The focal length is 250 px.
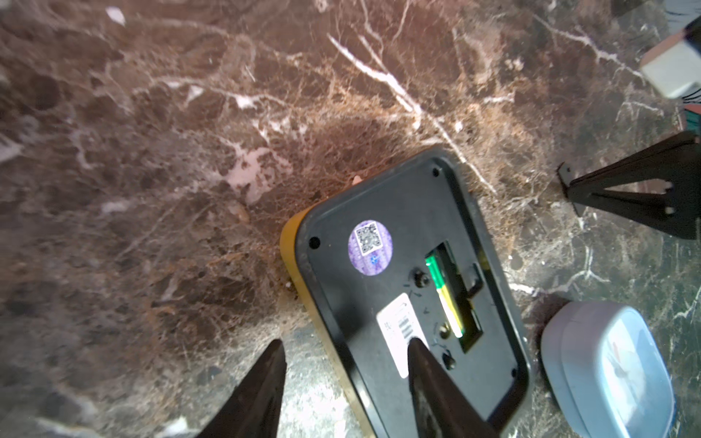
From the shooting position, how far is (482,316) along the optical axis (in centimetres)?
13.8

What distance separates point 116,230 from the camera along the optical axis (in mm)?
105

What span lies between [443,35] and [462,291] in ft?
0.600

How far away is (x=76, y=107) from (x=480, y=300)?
211 mm

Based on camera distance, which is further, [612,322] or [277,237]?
[612,322]

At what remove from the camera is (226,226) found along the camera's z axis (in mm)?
122

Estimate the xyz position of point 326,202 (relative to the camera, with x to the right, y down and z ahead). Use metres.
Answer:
(-0.007, -0.004, 0.105)

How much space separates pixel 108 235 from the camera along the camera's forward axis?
10.4cm

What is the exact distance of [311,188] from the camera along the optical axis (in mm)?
141

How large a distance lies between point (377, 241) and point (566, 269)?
24.0cm

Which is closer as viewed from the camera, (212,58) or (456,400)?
(456,400)

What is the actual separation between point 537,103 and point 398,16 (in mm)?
166

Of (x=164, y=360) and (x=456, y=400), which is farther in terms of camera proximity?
(x=164, y=360)

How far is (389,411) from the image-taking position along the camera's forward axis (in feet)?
0.358

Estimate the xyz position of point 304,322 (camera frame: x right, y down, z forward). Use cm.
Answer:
(-2.2, 5.6, 13.4)

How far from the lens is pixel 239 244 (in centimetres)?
12.3

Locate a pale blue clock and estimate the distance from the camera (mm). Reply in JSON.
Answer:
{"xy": [607, 371], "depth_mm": 177}

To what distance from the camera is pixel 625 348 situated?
19.9 cm
